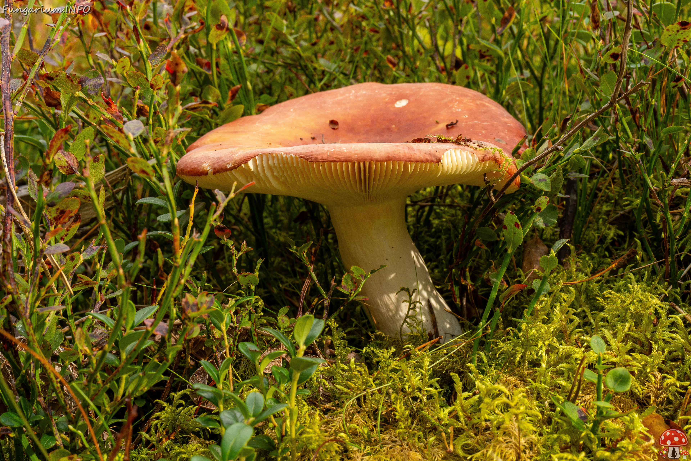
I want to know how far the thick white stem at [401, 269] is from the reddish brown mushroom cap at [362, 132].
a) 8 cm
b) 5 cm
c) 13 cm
b
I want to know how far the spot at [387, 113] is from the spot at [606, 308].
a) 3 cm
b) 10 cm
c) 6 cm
b
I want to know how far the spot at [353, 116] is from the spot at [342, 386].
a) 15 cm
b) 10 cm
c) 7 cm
b
